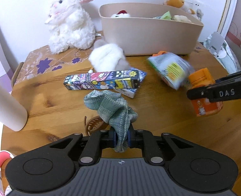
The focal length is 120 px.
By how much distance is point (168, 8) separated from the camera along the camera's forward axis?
328 millimetres

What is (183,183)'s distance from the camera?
0.038 metres

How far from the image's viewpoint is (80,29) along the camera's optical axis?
0.293 m

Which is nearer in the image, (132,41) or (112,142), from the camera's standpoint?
(112,142)

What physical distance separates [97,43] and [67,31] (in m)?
0.124

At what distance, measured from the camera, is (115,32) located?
0.234m

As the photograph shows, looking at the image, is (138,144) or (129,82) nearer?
(138,144)

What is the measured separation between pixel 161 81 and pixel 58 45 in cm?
31.8

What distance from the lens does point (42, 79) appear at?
0.279 metres

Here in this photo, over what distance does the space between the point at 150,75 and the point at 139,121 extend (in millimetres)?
117

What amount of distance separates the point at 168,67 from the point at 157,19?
0.108m

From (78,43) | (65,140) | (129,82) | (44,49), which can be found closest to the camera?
(65,140)

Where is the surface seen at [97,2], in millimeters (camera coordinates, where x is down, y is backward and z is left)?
(-345, -325, 86)

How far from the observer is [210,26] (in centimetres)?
47.3

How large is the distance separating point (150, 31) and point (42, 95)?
297 millimetres

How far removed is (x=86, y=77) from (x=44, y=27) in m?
0.349

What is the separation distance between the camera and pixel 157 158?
0.062 m

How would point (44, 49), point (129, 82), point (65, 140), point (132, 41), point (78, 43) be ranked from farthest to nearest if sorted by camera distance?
point (44, 49), point (78, 43), point (132, 41), point (129, 82), point (65, 140)

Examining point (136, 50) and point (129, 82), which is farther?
point (136, 50)

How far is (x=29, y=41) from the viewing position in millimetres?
353

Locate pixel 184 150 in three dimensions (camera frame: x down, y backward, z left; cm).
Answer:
(3.4, -6.4, -4.1)

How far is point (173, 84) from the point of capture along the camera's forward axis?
8.12 inches

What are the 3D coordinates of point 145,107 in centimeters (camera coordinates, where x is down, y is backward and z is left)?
(1.9, -22.3, -4.6)
